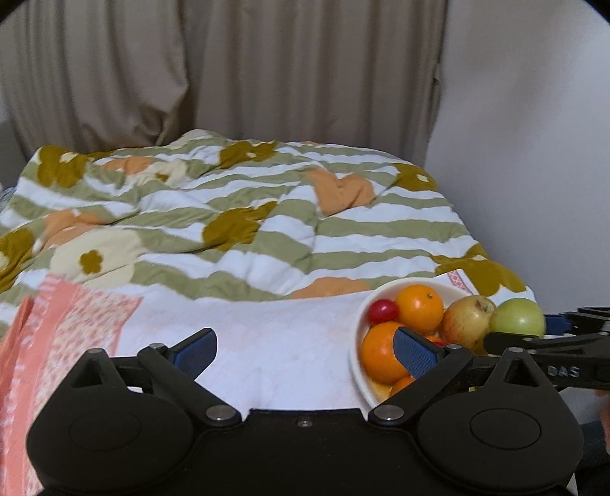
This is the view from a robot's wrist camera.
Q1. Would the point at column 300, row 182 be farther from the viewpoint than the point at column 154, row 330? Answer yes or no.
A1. yes

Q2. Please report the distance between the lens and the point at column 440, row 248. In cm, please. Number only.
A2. 71.3

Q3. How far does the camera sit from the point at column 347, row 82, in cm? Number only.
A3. 107.5

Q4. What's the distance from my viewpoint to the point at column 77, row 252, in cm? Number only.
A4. 54.7

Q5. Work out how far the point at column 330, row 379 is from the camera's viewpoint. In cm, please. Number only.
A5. 26.9

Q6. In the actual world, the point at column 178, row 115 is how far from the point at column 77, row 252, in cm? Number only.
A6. 80.1

